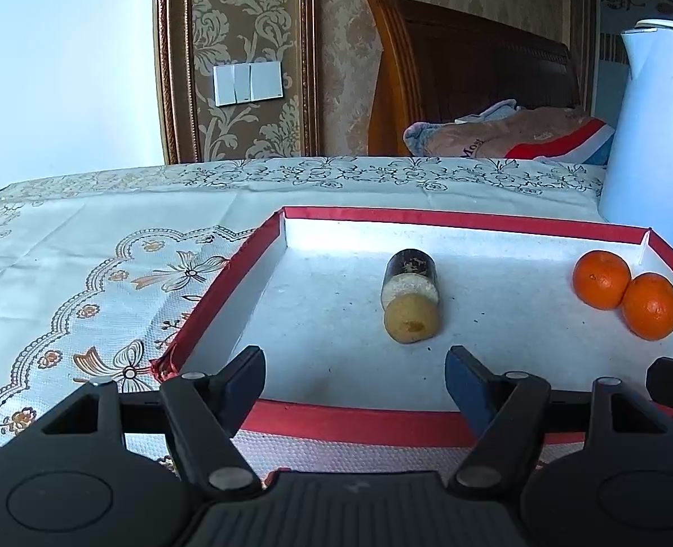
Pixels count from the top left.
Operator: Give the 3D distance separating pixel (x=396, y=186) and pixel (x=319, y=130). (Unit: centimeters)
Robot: around 72.1 centimeters
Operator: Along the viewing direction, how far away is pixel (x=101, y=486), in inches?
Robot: around 2.1 inches
